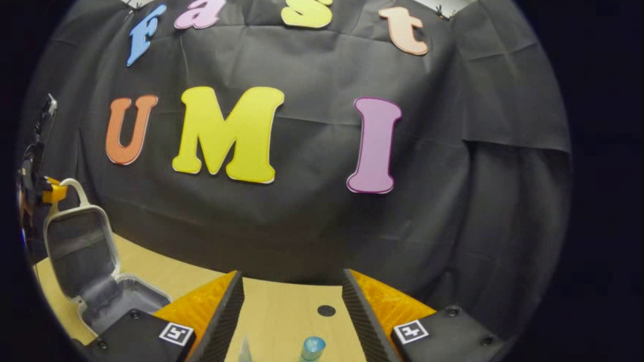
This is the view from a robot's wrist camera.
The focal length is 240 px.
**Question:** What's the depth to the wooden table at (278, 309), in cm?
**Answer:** approx. 59.7 centimeters

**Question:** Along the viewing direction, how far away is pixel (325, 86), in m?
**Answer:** approx. 0.709 meters

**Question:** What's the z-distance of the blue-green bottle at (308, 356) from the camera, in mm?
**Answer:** approx. 282 millimeters

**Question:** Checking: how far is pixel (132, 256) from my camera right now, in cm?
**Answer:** approx. 65.9 centimeters

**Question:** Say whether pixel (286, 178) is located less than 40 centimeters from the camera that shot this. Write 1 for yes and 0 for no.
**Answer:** 0

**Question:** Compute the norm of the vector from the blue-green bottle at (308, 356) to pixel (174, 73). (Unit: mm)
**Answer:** approx. 1002 millimeters

